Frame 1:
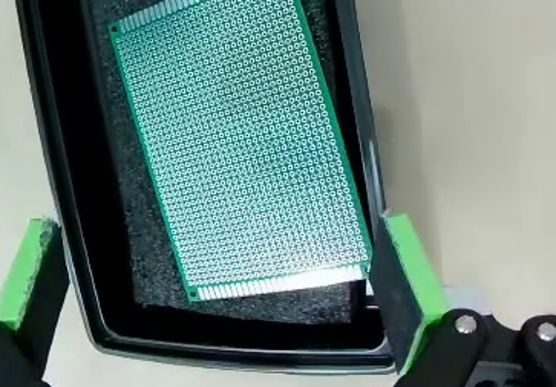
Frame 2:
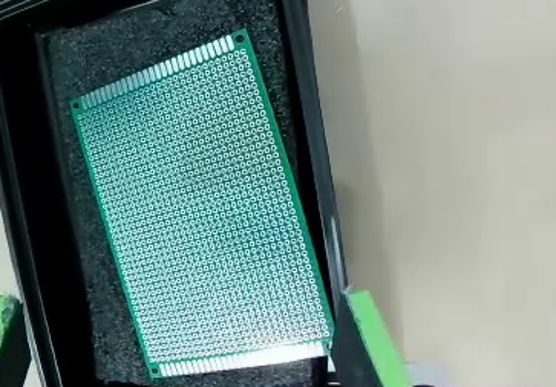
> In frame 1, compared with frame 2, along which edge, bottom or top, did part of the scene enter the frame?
bottom
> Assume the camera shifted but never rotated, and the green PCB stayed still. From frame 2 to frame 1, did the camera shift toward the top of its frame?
no
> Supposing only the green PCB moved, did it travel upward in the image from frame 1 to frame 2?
no
